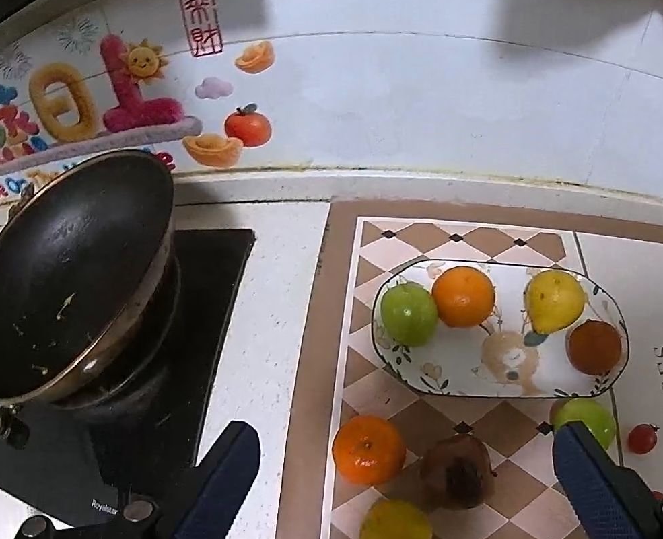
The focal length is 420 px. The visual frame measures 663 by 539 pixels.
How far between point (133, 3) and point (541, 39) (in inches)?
17.47

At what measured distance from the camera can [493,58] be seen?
0.37 m

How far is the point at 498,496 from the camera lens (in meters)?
0.31

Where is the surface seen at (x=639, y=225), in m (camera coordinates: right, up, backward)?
(0.445, 0.078, -0.481)

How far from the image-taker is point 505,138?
1.483 feet

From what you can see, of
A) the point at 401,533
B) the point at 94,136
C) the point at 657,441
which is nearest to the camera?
the point at 401,533

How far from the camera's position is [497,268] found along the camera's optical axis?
1.409 ft

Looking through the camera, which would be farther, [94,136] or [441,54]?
[94,136]

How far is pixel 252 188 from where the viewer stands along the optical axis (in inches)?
22.07

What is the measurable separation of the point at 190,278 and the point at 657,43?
613 millimetres

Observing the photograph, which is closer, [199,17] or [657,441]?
[657,441]

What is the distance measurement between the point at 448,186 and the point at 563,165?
15.7cm

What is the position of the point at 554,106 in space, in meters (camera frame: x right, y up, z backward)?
(0.246, 0.196, -0.399)

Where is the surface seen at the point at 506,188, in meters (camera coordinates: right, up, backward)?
(0.224, 0.111, -0.497)

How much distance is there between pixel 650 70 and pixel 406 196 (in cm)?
35.6

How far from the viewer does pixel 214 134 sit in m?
0.51

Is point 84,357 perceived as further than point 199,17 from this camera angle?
No

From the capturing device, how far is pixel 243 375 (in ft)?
1.37

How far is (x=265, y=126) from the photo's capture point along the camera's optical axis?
1.614 ft

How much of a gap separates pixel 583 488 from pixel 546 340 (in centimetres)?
35.3

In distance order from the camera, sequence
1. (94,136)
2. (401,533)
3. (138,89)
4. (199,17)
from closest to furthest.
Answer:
(401,533), (199,17), (138,89), (94,136)

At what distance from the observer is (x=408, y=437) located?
355 mm

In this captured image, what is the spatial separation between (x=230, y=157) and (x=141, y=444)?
372 millimetres
